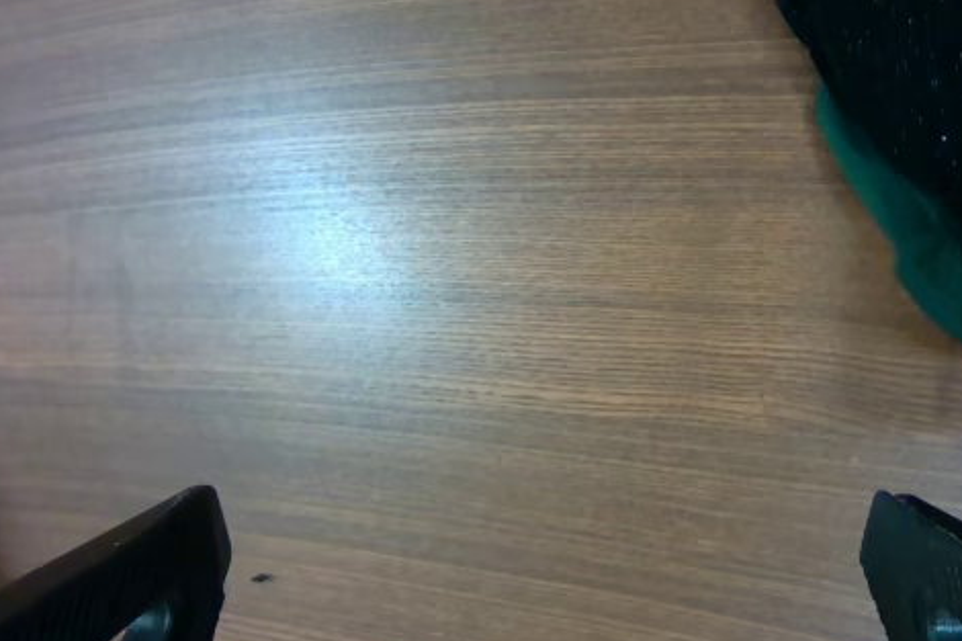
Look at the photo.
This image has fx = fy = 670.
gripper tip distance to the green fabric at (950, 279) (cm): 24.0
